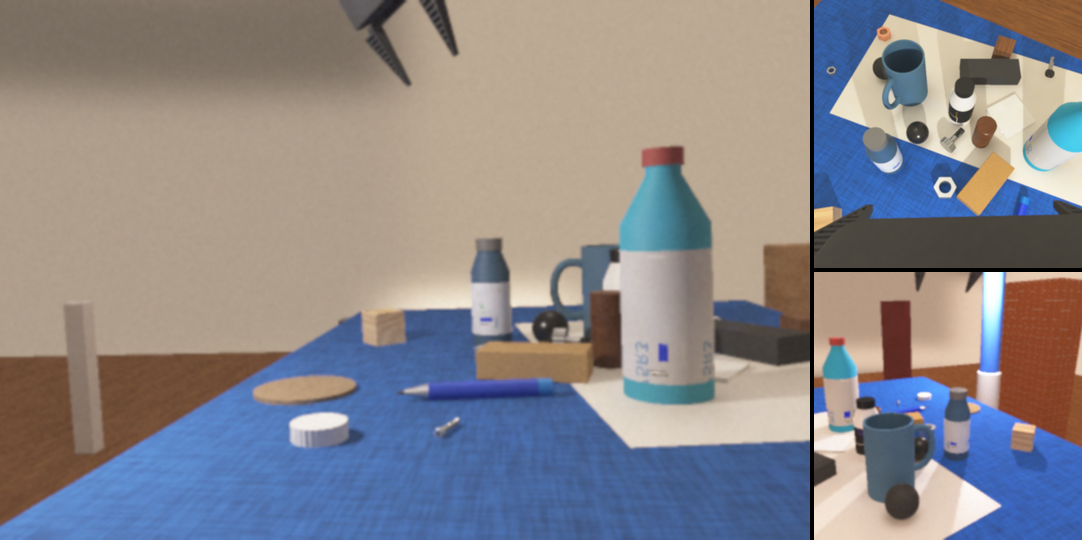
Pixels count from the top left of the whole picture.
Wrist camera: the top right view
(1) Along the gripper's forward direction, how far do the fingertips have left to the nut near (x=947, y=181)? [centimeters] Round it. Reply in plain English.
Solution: Approx. 26 cm.
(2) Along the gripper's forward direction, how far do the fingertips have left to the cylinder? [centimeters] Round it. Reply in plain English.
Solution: Approx. 25 cm.
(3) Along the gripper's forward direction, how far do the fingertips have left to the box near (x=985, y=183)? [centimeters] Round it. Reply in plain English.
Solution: Approx. 25 cm.
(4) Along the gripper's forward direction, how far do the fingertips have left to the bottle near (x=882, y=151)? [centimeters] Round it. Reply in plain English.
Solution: Approx. 20 cm.
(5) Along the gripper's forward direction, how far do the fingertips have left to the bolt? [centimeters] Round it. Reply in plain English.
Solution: Approx. 28 cm.
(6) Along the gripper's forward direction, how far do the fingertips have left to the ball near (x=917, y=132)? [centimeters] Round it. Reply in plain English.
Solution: Approx. 28 cm.
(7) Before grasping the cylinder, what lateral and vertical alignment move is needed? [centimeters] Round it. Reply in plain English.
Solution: Correction is 5 cm to the right and 1 cm up.
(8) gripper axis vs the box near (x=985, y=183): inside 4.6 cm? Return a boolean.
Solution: false
